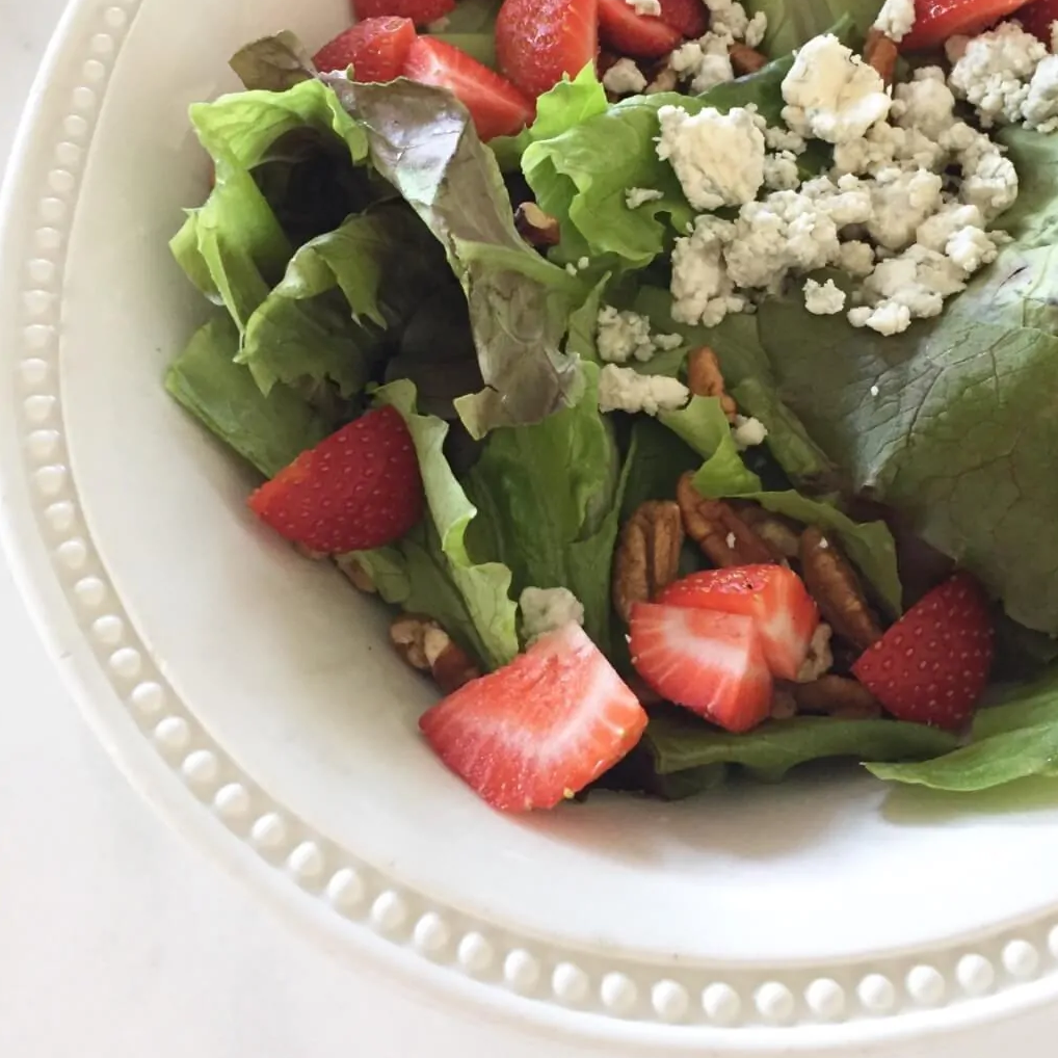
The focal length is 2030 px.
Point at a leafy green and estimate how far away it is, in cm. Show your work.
Location: (476, 249)
Endpoints: (398, 81), (551, 412)
Apparent size = √((551 - 398)² + (412 - 81)²) = 365 px
Actual size ≈ 6.5 cm
Depth = focal length · actual size / apparent size = 2030 · 6.5 / 365 = 36.2 cm
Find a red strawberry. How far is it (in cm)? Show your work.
Location: (538, 723)
Endpoints: (443, 760), (629, 689)
Apparent size = √((629 - 443)² + (760 - 689)²) = 199 px
Actual size ≈ 3.4 cm
Depth = focal length · actual size / apparent size = 2030 · 3.4 / 199 = 34.7 cm
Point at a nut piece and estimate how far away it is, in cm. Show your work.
Location: (838, 589)
Endpoints: (804, 530), (866, 649)
Apparent size = √((866 - 804)² + (649 - 530)²) = 134 px
Actual size ≈ 2.5 cm
Depth = focal length · actual size / apparent size = 2030 · 2.5 / 134 = 37.9 cm
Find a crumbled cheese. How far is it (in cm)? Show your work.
Location: (831, 93)
Endpoints: (794, 59), (872, 125)
Apparent size = √((872 - 794)² + (125 - 59)²) = 102 px
Actual size ≈ 2.0 cm
Depth = focal length · actual size / apparent size = 2030 · 2.0 / 102 = 39.8 cm
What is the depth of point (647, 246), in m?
0.391
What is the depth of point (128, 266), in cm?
38.2
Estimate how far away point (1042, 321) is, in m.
0.368
